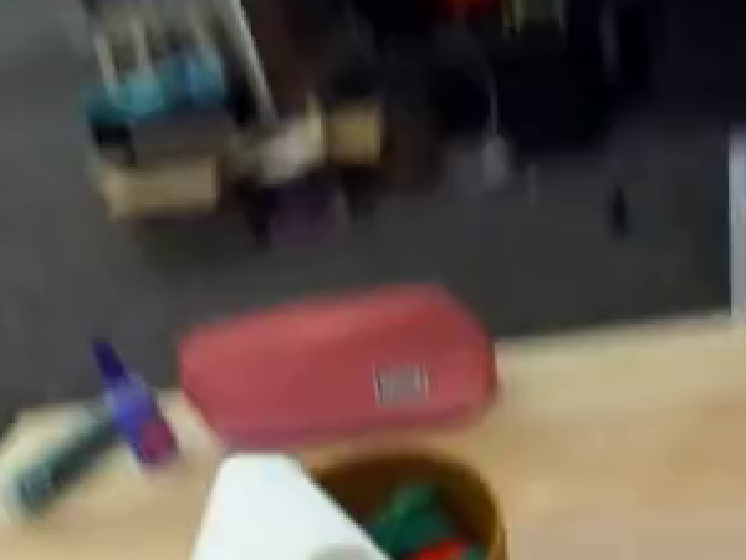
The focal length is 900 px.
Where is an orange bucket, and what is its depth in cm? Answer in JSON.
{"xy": [421, 538], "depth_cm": 47.6}
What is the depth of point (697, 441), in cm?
57.7
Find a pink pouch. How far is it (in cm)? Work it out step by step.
Pixel: (336, 364)
Edge pixels: (183, 392), (490, 345)
Size in pixels = √((490 − 183)² + (392 − 345)²) = 311 px
Actual size ≈ 23.3 cm
Distance = focal length × actual size ÷ size in pixels = 900 × 23.3 ÷ 311 = 67.4 cm
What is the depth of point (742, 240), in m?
1.646
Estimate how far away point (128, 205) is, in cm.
321.1
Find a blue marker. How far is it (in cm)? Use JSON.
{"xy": [125, 404], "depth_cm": 68.0}
